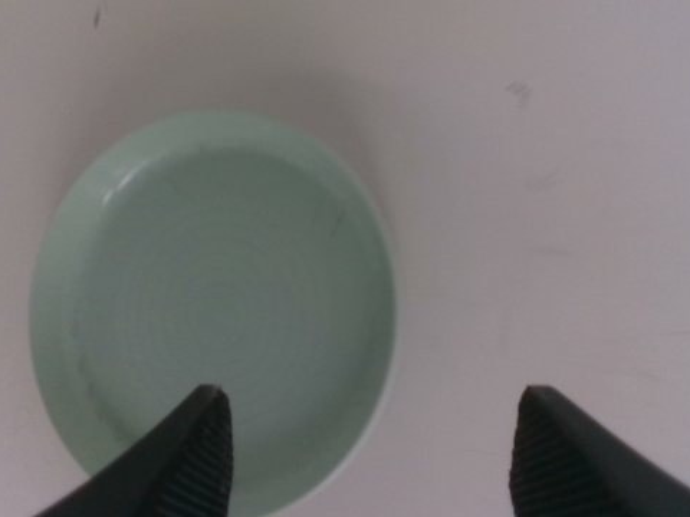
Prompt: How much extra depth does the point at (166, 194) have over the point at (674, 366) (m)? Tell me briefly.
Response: About 0.064 meters further away.

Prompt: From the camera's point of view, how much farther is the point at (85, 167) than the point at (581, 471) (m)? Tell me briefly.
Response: Around 0.256 meters, I think.

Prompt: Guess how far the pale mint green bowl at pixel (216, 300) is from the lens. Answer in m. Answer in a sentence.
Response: The depth is 0.319 meters.

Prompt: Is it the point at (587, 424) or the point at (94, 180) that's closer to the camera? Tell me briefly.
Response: The point at (587, 424), by the look of it.

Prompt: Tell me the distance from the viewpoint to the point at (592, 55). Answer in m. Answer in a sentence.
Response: It's 0.281 meters away.

